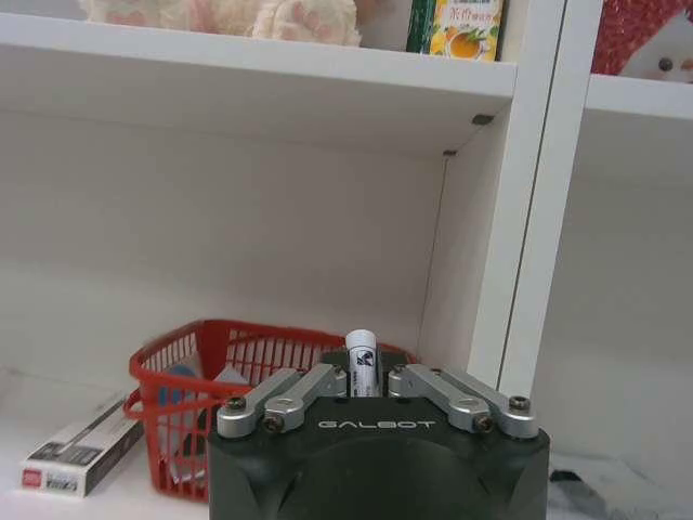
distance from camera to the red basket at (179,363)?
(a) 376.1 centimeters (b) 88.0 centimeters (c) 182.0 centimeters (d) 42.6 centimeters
(d) 42.6 centimeters
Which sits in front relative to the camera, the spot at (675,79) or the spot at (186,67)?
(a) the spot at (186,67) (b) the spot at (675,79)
(a) the spot at (186,67)
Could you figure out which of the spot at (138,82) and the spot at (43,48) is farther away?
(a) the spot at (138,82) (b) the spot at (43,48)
(a) the spot at (138,82)
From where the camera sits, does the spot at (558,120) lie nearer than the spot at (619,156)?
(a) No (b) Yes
(b) Yes
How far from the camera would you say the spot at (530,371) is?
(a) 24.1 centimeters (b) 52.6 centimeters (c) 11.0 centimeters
(a) 24.1 centimeters
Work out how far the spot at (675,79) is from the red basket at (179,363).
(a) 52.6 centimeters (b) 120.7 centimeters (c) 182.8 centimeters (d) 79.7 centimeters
(a) 52.6 centimeters
